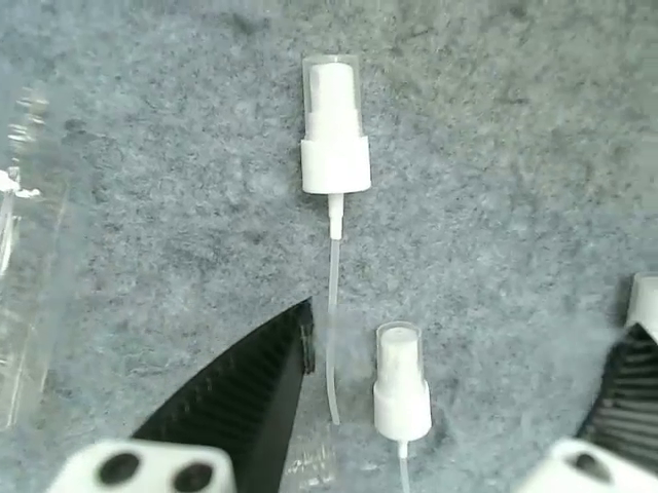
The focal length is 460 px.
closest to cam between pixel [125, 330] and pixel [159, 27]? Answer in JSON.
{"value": "pixel [159, 27]"}
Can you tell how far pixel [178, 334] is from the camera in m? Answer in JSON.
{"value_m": 0.176}
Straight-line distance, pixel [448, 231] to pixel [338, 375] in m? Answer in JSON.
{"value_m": 0.073}
